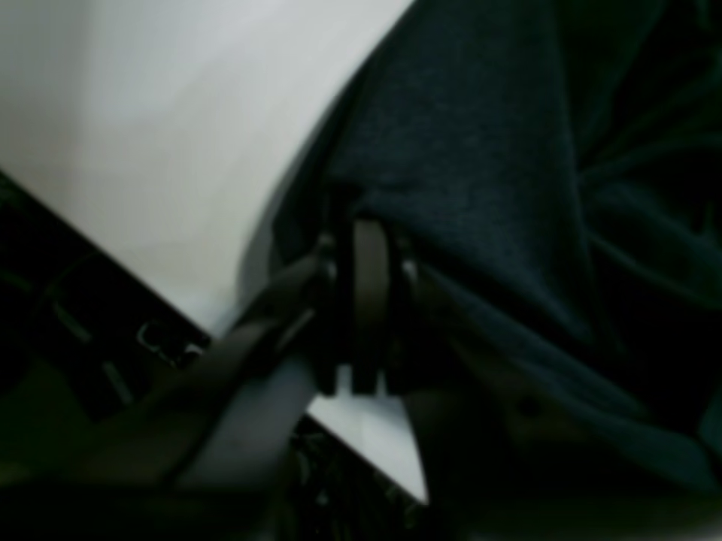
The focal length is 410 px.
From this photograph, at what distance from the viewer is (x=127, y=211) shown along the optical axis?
5.18 inches

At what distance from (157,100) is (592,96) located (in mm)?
160

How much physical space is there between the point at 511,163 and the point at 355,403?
10.4 cm

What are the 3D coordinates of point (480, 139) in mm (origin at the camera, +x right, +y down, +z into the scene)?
(43, -47, 148)

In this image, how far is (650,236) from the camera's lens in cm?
15.9

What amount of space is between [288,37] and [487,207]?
0.095 metres

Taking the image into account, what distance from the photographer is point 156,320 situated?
0.730 m

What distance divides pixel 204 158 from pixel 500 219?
10.5 centimetres

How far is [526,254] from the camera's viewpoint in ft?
0.482

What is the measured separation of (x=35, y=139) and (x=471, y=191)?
0.143 metres

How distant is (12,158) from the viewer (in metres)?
0.124

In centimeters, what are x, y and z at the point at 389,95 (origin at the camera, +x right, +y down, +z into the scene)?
(1.0, -6.0, 14.0)

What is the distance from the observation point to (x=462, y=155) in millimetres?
146

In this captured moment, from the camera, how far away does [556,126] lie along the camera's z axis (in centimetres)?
15.3

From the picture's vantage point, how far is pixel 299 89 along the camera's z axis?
0.149 metres

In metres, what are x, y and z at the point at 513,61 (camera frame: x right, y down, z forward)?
(0.057, -0.078, 0.154)

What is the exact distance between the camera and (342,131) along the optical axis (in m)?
0.142
